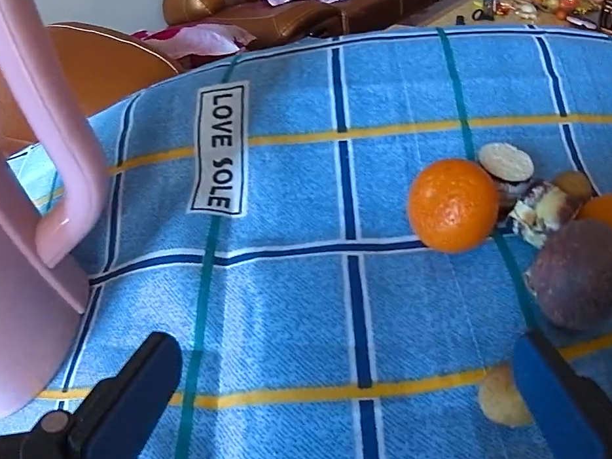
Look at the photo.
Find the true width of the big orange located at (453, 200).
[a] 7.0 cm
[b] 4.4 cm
[b] 4.4 cm

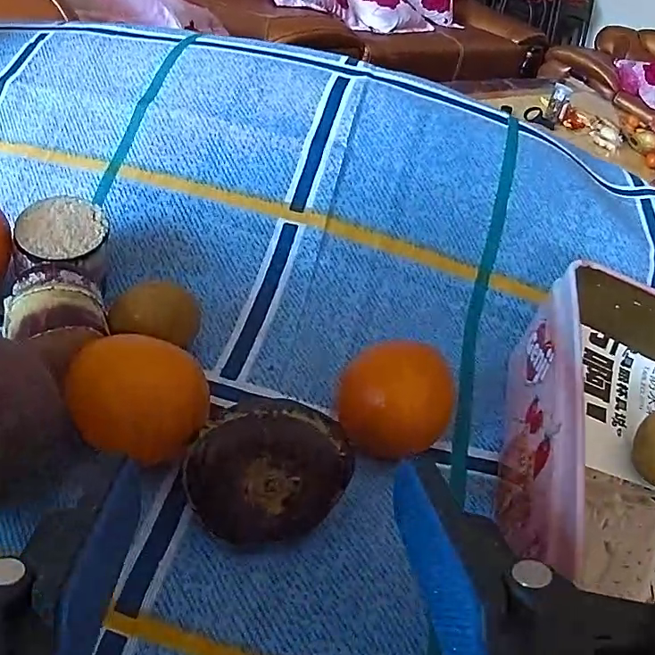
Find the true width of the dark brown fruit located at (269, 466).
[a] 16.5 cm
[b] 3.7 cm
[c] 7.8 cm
[b] 3.7 cm

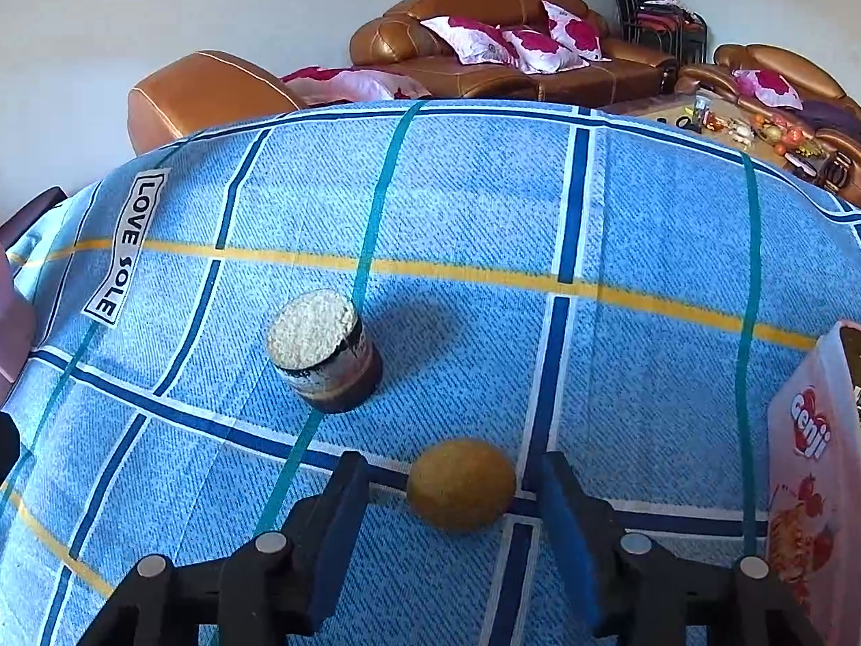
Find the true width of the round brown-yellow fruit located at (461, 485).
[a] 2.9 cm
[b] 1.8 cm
[a] 2.9 cm

